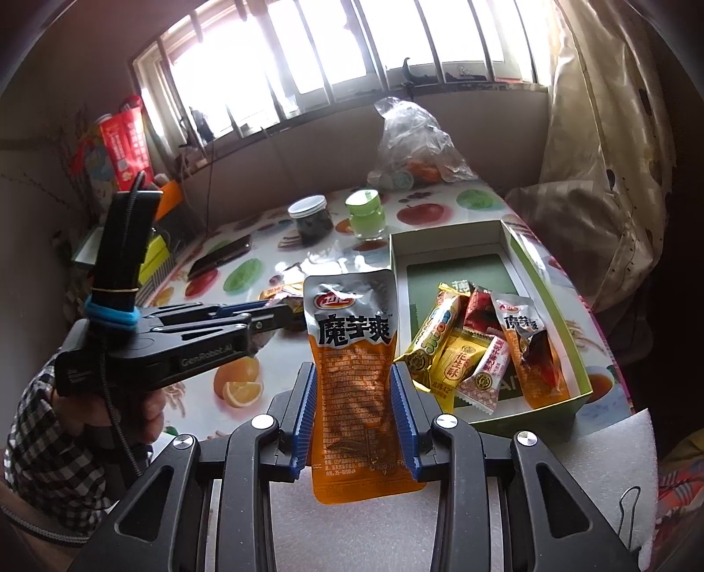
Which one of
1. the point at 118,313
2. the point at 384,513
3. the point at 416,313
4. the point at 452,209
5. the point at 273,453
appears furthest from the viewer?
the point at 452,209

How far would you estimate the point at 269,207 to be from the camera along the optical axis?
2.331ft

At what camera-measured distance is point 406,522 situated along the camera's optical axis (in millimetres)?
128

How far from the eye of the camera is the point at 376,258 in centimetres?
36.8

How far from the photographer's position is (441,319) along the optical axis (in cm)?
22.0

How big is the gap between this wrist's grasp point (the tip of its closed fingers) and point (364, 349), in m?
0.01

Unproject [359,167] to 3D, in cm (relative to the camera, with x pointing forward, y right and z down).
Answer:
(62.6, 2.1, -33.4)

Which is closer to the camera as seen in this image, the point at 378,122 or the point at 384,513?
the point at 384,513

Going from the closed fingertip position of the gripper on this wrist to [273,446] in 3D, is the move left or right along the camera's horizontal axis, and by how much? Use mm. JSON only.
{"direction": "left", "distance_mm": 25}

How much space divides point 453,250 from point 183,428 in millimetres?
388

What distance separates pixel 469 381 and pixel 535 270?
0.13m

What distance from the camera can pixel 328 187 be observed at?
2.192 ft

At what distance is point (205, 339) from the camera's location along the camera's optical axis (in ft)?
0.41

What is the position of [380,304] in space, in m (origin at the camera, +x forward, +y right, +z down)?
(0.145, 0.016, 0.002)

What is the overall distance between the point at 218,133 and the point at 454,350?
822 mm

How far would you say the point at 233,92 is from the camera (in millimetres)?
536

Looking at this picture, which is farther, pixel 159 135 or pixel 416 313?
pixel 159 135

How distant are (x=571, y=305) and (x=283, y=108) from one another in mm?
737

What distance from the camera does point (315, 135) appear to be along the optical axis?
1.940 feet

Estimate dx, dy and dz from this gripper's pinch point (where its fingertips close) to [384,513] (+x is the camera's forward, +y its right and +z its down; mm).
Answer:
(7, 21, 104)

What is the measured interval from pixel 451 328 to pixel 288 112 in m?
0.68

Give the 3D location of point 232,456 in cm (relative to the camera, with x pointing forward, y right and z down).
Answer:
(6.0, -3.3, 4.3)

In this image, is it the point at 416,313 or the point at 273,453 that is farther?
the point at 416,313

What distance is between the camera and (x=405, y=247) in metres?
0.33

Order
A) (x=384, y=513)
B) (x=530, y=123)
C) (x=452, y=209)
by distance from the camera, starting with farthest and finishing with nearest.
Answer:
(x=530, y=123) > (x=452, y=209) > (x=384, y=513)

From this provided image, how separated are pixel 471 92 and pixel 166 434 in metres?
0.86

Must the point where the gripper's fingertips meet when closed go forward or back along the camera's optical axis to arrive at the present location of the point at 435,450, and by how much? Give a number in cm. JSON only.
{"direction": "back", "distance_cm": 6.0}
